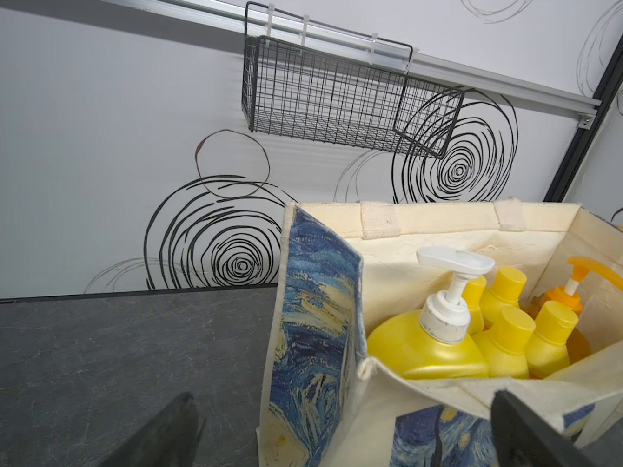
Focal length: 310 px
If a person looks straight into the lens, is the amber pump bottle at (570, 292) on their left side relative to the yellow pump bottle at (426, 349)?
yes
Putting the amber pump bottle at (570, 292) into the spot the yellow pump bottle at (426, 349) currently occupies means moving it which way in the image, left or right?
left
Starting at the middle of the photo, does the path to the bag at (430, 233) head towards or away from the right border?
towards
